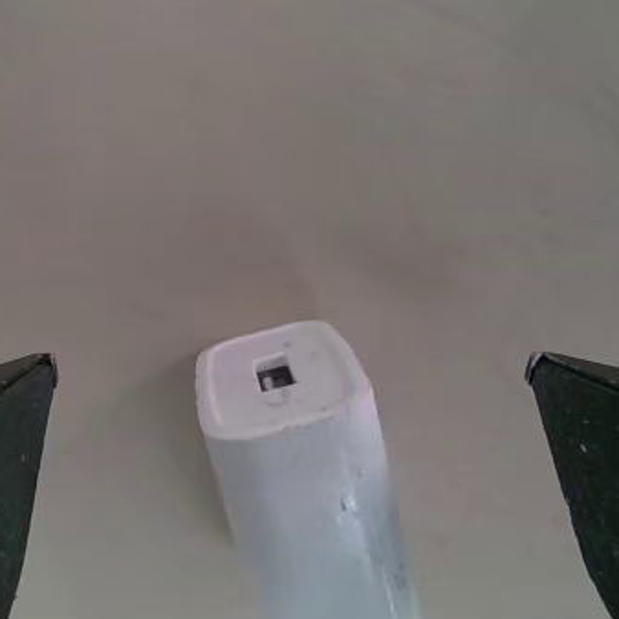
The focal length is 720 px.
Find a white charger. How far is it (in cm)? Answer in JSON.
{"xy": [310, 539], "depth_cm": 10.2}
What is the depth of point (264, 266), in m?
0.12
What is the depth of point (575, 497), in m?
0.09
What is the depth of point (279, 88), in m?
0.11
